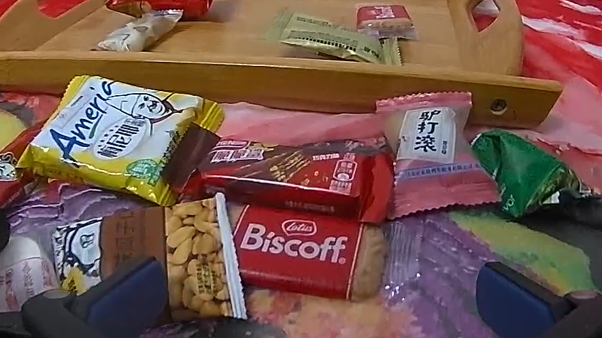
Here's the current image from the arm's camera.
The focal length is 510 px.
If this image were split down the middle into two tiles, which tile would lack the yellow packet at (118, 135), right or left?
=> right
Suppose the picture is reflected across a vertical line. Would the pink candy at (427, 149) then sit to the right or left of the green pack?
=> right
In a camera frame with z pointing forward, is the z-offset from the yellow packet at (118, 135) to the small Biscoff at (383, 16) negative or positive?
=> positive
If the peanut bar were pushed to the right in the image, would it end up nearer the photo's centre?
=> yes
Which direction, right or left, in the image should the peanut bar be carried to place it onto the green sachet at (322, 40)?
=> right
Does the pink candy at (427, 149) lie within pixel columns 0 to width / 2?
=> no
